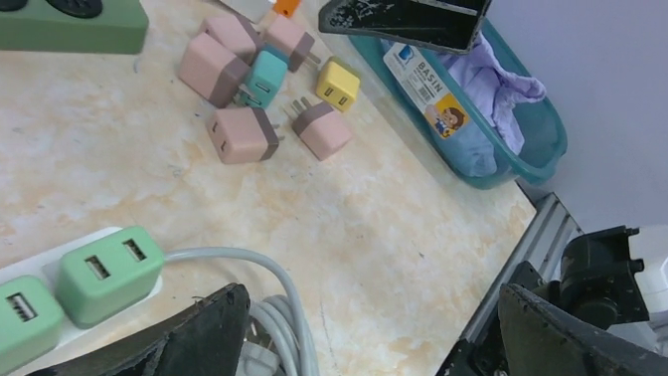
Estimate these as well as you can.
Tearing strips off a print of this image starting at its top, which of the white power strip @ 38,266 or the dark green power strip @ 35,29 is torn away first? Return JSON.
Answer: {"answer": "the dark green power strip"}
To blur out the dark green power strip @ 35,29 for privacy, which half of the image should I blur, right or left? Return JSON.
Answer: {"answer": "left"}
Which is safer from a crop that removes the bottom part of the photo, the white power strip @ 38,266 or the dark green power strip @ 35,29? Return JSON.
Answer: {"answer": "the dark green power strip"}
